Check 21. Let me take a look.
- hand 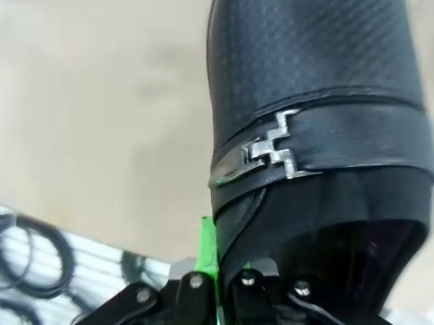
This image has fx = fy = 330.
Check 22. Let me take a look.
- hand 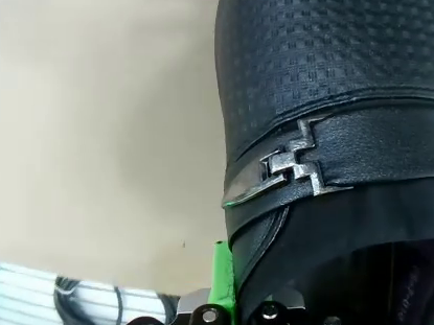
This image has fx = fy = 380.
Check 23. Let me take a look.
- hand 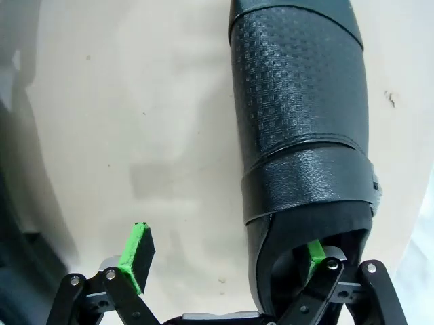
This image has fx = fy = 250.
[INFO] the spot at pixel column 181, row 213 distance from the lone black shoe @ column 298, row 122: 133 mm
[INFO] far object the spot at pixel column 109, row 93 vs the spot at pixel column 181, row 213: The spot at pixel column 181, row 213
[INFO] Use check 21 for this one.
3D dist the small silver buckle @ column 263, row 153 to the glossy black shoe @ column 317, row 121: 20 mm
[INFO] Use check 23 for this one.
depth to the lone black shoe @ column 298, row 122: 95 mm
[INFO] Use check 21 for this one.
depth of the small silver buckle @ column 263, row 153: 103 mm
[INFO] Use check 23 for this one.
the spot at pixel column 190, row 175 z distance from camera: 185 mm
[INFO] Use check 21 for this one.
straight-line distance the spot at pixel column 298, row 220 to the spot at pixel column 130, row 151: 267 mm
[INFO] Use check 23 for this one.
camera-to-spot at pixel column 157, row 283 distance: 234 mm
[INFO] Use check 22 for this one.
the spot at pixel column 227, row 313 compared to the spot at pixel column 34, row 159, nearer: The spot at pixel column 227, row 313
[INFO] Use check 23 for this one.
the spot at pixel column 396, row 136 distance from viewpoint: 170 mm
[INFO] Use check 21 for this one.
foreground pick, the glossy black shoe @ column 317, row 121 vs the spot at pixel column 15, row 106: The glossy black shoe @ column 317, row 121
